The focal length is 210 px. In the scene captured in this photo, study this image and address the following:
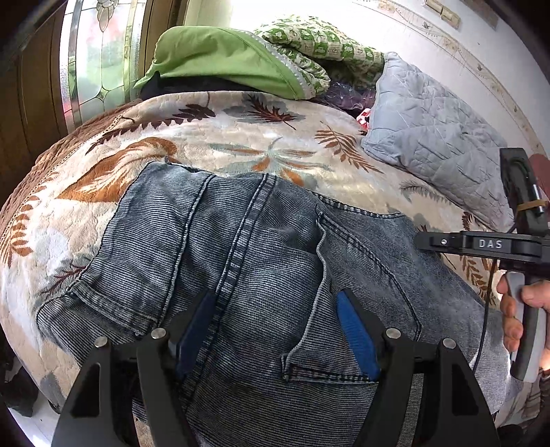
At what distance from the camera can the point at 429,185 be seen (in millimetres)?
416

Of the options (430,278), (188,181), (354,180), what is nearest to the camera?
(188,181)

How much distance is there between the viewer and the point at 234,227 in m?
0.127

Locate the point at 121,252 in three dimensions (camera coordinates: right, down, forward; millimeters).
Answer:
(-91, 10, 102)

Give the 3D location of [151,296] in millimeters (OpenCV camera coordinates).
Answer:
(-65, 31, 95)

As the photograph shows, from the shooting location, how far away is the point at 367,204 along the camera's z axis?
0.267 meters

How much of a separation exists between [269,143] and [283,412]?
0.323 meters

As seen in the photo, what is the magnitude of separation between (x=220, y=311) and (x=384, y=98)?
55.9 cm

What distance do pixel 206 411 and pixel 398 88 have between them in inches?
25.54

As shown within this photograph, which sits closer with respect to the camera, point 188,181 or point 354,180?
point 188,181

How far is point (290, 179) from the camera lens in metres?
0.250

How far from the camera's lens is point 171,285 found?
102mm

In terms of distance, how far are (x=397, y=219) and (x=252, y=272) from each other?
185mm

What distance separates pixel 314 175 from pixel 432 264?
18.7 cm

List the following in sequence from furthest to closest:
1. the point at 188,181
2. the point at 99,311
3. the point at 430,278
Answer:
1. the point at 430,278
2. the point at 188,181
3. the point at 99,311

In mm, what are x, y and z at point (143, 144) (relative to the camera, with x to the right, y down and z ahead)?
(-153, -108, 197)

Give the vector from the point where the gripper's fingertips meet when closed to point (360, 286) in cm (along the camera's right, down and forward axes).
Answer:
(6.1, 0.1, 0.7)

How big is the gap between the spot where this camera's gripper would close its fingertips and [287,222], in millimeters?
45

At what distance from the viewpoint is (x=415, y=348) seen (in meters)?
0.061

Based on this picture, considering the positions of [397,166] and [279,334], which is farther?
[397,166]

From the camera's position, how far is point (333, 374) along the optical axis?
9.6 cm

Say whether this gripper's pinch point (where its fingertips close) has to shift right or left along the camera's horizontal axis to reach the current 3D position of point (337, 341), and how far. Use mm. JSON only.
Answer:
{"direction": "right", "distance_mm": 36}

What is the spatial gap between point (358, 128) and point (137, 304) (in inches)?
22.33

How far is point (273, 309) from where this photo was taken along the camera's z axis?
105 mm

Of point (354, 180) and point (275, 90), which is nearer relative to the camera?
point (354, 180)

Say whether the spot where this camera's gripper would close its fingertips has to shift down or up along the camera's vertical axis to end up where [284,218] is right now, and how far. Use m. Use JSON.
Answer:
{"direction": "up", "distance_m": 0.047}

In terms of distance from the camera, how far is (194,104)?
0.299 metres
